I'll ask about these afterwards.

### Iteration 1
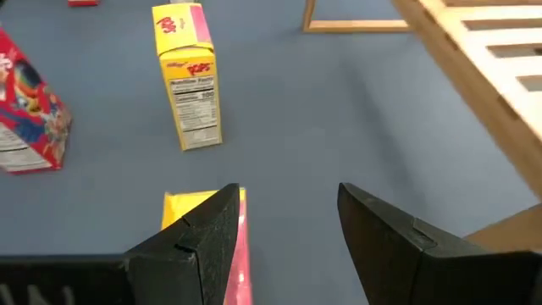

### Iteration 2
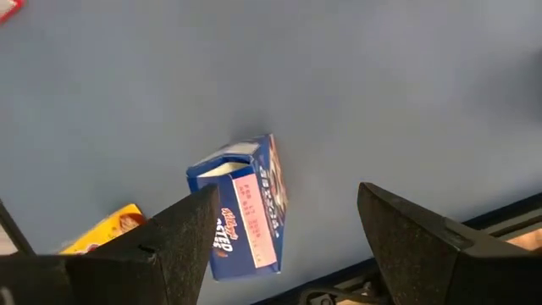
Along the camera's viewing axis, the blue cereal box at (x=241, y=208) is 6 in out.
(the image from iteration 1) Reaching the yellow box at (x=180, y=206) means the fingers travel 2 in left, 1 in down and 1 in forward.
